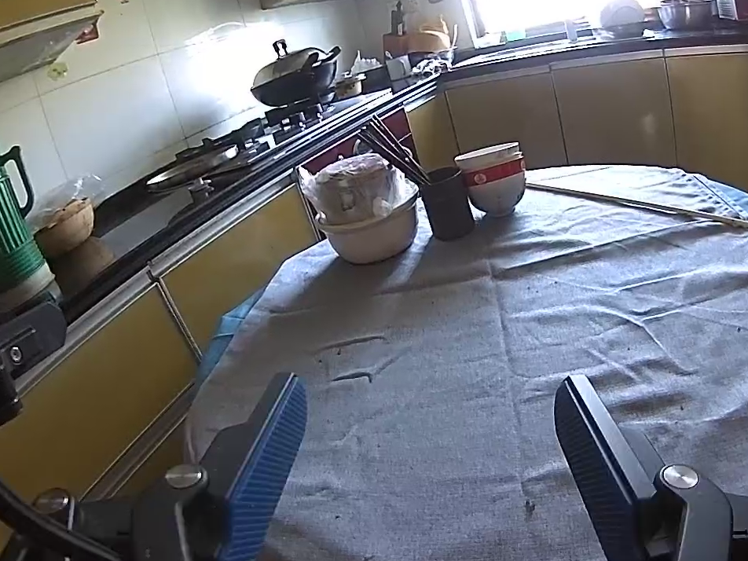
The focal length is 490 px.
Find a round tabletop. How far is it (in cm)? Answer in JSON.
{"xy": [577, 325], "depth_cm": 52.4}
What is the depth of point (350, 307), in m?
0.697
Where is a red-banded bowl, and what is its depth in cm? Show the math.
Position in the image: (494, 179)
Opposite edges: (468, 195), (525, 181)
Size in the image = √((525 - 468)² + (195 - 181)²) = 59 px
Physical size ≈ 10.0 cm
Depth = focal length × physical size / size in the image = 490 × 10.0 / 59 = 83.1 cm
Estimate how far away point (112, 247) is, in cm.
77.5
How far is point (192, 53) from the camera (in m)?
1.410
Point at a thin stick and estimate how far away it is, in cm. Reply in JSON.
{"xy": [644, 204], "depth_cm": 73.5}
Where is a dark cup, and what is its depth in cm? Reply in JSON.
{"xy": [448, 200], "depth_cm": 80.7}
